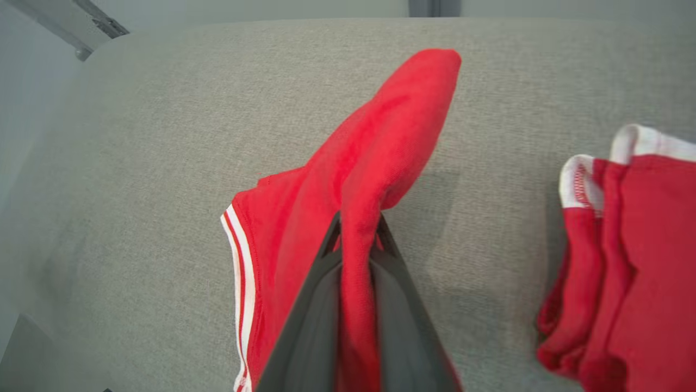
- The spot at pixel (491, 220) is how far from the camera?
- 17.8 centimetres.
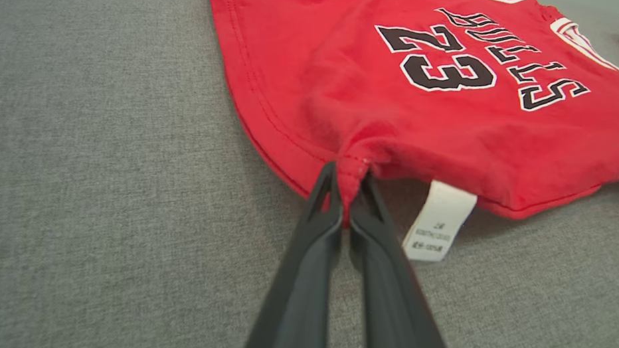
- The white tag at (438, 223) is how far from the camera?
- 15.0 centimetres.
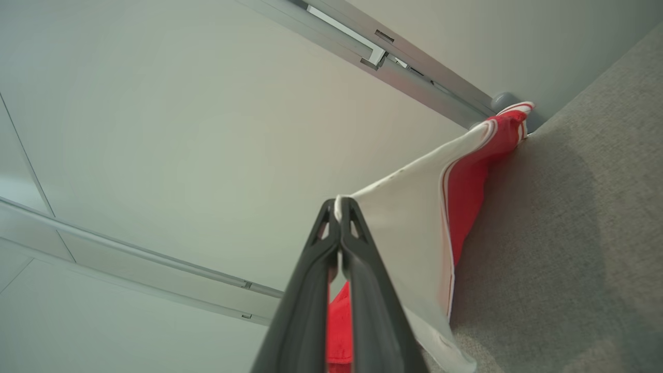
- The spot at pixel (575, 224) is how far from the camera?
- 17.2 centimetres.
